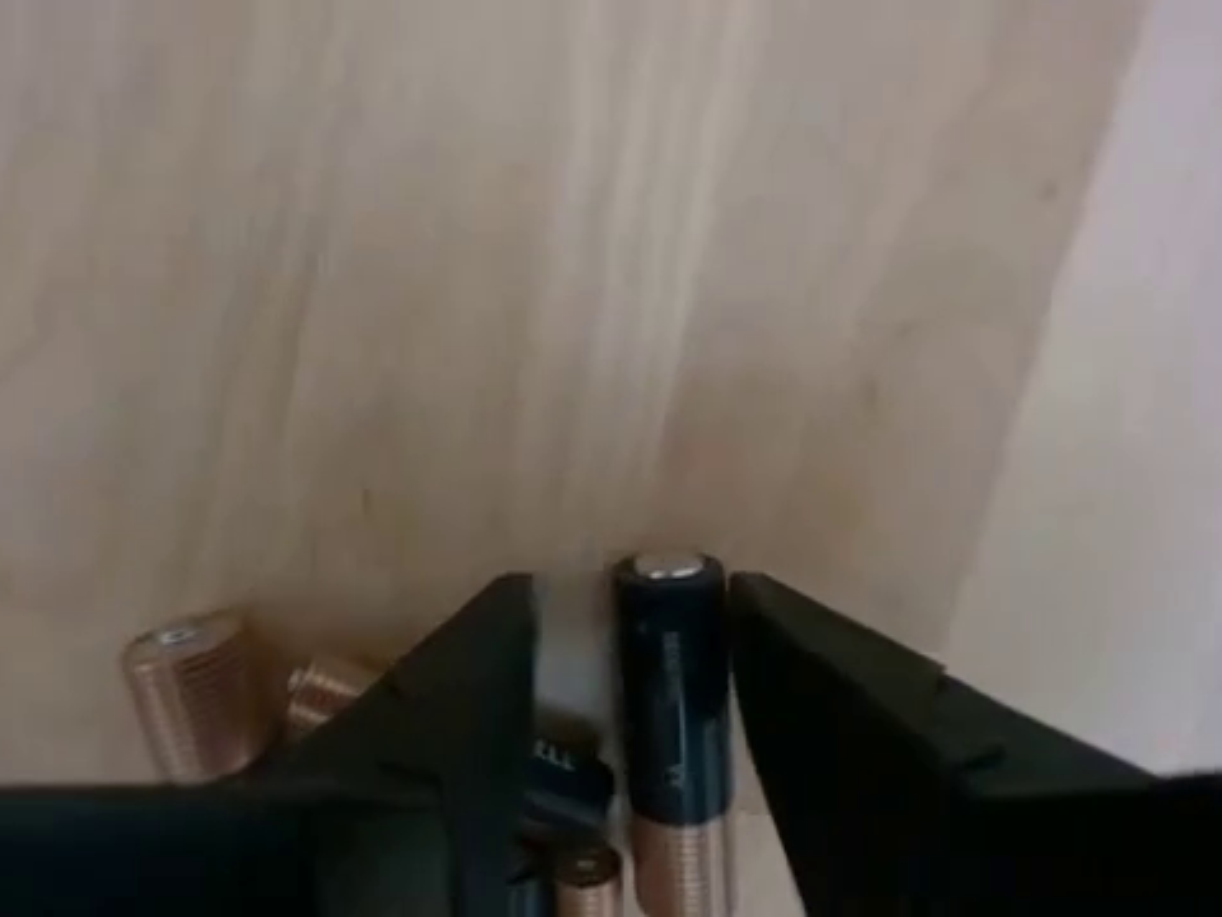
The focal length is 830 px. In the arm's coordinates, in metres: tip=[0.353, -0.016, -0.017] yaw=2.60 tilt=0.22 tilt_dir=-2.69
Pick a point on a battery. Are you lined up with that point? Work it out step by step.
Battery: at (670, 584)
Going straight down, the gripper lands at: (624, 606)
Gap right in the image ≈ 0.001 m
Gap up in the image ≈ 0.008 m
Image right, in the arm's axes = (cos(yaw), sin(yaw)) = (cos(2.60), sin(2.60)) = (-0.857, 0.516)
Image up, in the arm's axes = (-sin(yaw), cos(yaw)) = (-0.516, -0.857)
Move = gap right × image right + gap up × image up = 0.001 × (-0.857, 0.516) + 0.008 × (-0.516, -0.857) = (-0.005, -0.006) m
New position = tip + move = (0.353, -0.016) + (-0.005, -0.006) = (0.348, -0.022) m
Length of the move = √((-0.005)² + (-0.006)²) = 0.008 m
Lined up (within 0.02 m)? 0.008 < 0.02, so yes
